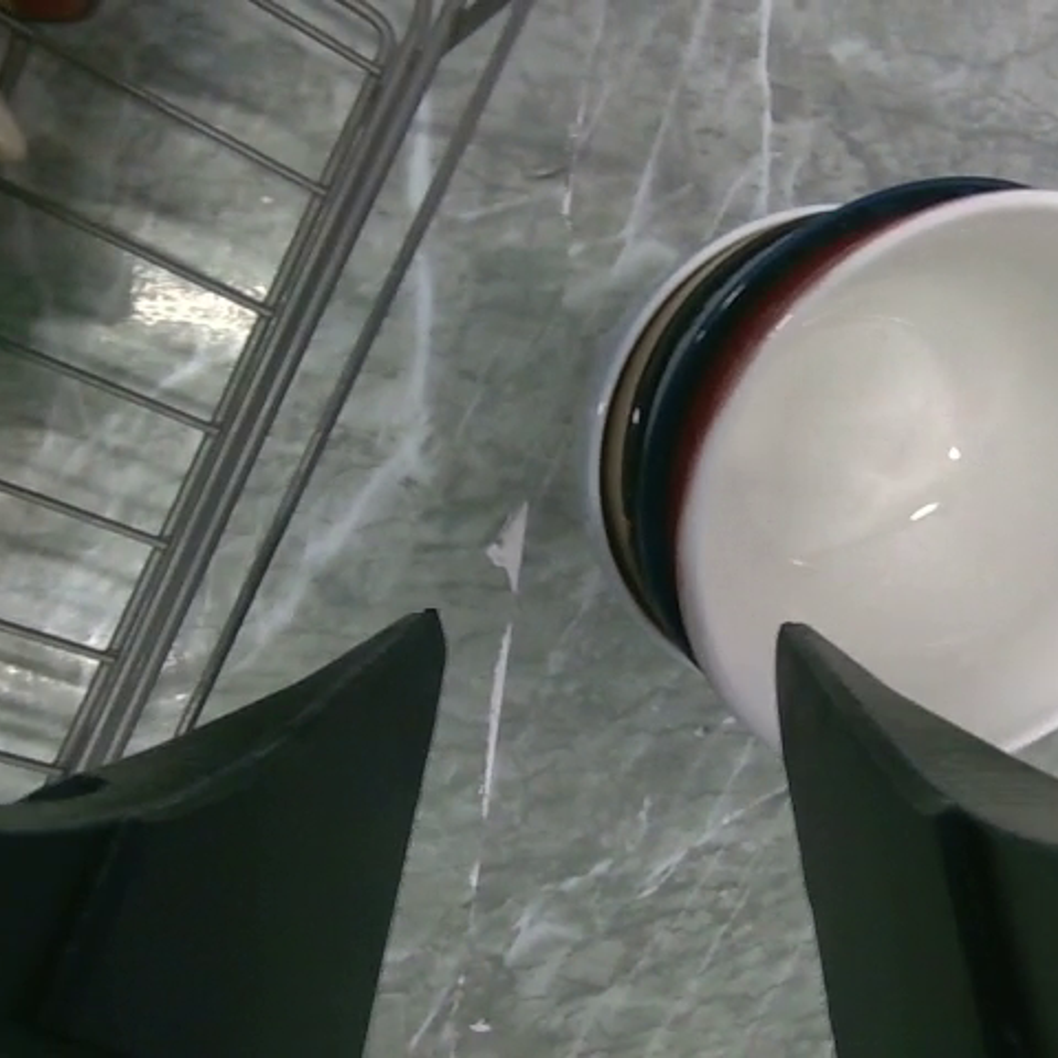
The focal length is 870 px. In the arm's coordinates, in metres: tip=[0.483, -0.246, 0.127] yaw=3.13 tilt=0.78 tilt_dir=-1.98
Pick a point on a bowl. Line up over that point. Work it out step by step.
Bowl: at (968, 463)
Spot straight below the gripper: (488, 534)
Error right in the image ~ 0.095 m
Error up in the image ~ 0.026 m
Image right, in the arm's axes = (cos(yaw), sin(yaw)) = (cos(3.13), sin(3.13)) = (-1.000, 0.012)
Image up, in the arm's axes = (-sin(yaw), cos(yaw)) = (-0.012, -1.000)
Move = error right * image right + error up * image up = 0.095 * (-1.000, 0.012) + 0.026 * (-0.012, -1.000) = (-0.095, -0.025) m
Goal = tip + move = (0.483, -0.246) + (-0.095, -0.025) = (0.388, -0.271) m
Length of the move = sqrt((-0.095)**2 + (-0.025)**2) = 0.098 m
Lined up before moving (within 0.02 m)? 0.098 >= 0.02, so no
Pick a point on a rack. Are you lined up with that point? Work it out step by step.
Rack: at (391, 60)
Spot straight below the gripper: (488, 534)
Error right in the image ~ -0.023 m
Error up in the image ~ 0.124 m
Image right, in the arm's axes = (cos(yaw), sin(yaw)) = (cos(3.13), sin(3.13)) = (-1.000, 0.012)
Image up, in the arm's axes = (-sin(yaw), cos(yaw)) = (-0.012, -1.000)
Move = error right * image right + error up * image up = -0.023 * (-1.000, 0.012) + 0.124 * (-0.012, -1.000) = (0.022, -0.124) m
Goal = tip + move = (0.483, -0.246) + (0.022, -0.124) = (0.505, -0.370) m
Length of the move = sqrt(0.022**2 + (-0.124)**2) = 0.126 m
Lined up (within 0.02 m)? 0.126 >= 0.02, so no
